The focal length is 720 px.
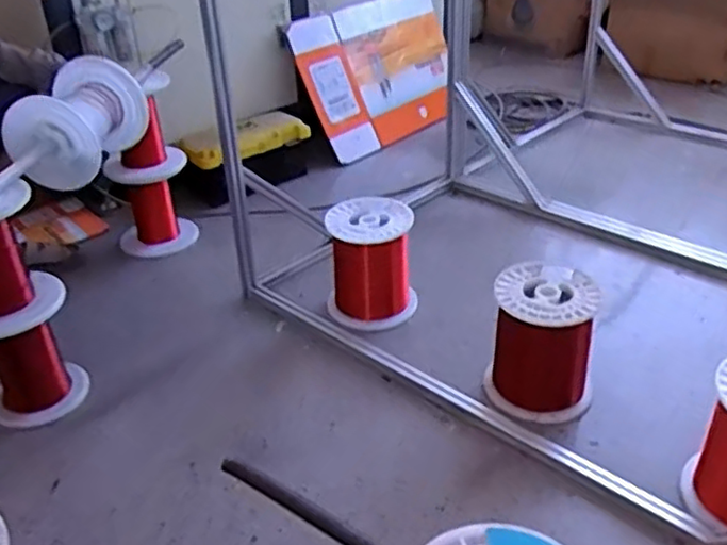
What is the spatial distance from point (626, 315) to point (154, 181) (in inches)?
48.35

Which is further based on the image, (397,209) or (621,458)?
(397,209)

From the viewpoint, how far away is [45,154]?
1351 mm

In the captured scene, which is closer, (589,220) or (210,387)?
(210,387)

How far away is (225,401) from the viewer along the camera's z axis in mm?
1448

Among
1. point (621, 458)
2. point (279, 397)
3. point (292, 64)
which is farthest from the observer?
point (292, 64)

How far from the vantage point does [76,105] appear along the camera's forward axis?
1.477 m

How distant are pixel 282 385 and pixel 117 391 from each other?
33.9cm

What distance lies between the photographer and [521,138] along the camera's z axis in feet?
7.928

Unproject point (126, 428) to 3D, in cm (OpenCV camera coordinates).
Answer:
(-46.2, 30.3, 140.0)

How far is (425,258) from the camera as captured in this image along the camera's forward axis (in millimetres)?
1840

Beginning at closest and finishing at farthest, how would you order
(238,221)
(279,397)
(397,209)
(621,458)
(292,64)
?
(621,458) → (279,397) → (397,209) → (238,221) → (292,64)

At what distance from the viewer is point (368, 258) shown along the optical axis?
1.541 m

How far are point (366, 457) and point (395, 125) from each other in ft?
4.803

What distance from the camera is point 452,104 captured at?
2.107 metres

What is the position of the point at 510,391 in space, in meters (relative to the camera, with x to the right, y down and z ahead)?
(0.279, 0.225, 1.357)

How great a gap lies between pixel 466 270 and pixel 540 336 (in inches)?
18.86

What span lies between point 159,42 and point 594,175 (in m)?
1.366

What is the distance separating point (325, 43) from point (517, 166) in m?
0.769

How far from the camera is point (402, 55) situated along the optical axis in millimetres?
2604

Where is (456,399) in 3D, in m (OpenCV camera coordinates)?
(0.184, 0.252, 1.421)

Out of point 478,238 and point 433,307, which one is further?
point 478,238

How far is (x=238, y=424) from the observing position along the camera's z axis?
137.8cm
